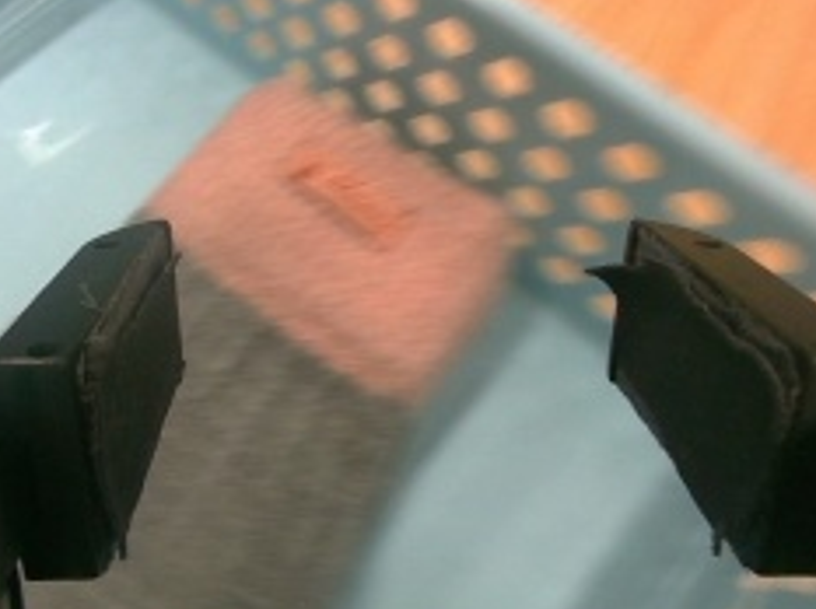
[request] Answer right or left: where is the pink cuff relative to the basket at (516, 96) in the photo?
[reply] Left
[request] The pink cuff doesn't move. Which direction in the frame, up or down, does the basket at (516, 96) have to travel to reach it?
[reply] Down
[request] Is the pink cuff slimmer than 2cm?
[reply] No
